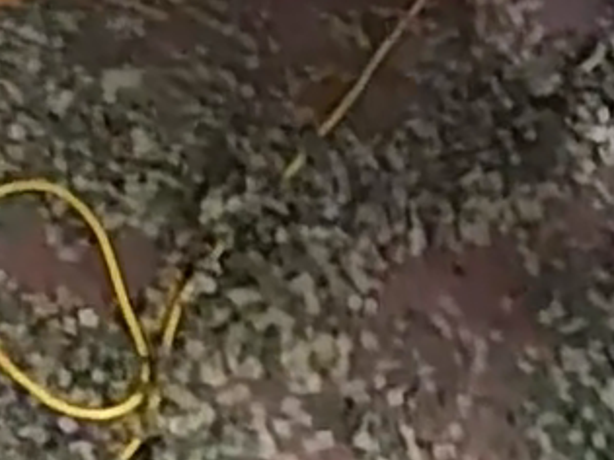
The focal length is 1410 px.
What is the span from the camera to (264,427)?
4.965 feet

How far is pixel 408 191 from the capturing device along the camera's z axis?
170.0 centimetres

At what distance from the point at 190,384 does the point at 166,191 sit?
253mm

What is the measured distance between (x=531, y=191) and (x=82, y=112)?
0.557 m

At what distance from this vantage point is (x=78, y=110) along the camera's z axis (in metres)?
1.714

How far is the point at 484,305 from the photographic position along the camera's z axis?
5.436ft

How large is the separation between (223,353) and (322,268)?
163mm

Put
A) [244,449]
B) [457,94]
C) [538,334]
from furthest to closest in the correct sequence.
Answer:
1. [457,94]
2. [538,334]
3. [244,449]

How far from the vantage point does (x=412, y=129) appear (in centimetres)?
178.2

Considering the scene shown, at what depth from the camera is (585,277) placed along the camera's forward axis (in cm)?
170.2

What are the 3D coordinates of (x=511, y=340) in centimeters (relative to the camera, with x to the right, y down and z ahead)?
(22.9, 12.4, 164.1)

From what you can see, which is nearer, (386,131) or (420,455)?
(420,455)

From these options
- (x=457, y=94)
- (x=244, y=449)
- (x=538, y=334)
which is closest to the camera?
(x=244, y=449)

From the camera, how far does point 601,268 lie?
67.45 inches

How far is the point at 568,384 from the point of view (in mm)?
1621

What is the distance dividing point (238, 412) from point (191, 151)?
363 millimetres

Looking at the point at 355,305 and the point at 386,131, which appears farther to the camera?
the point at 386,131

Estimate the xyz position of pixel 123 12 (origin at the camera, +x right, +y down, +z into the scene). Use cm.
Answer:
(-23.8, -28.5, 182.2)

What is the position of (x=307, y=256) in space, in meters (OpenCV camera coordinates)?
(-0.001, 0.030, 1.625)

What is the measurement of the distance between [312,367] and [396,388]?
0.313 ft

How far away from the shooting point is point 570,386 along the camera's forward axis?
5.316 ft

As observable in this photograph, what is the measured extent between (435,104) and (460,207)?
160 mm

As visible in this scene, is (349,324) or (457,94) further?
(457,94)
